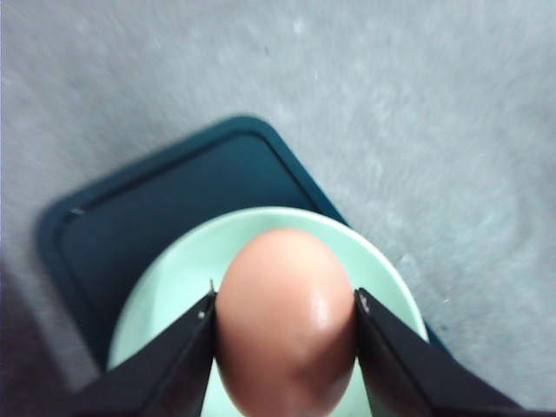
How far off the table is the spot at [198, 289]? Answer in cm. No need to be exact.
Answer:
Approximately 3cm.
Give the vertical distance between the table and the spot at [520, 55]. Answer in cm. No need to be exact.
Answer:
Approximately 0cm.
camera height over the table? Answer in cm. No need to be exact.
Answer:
Approximately 24cm.
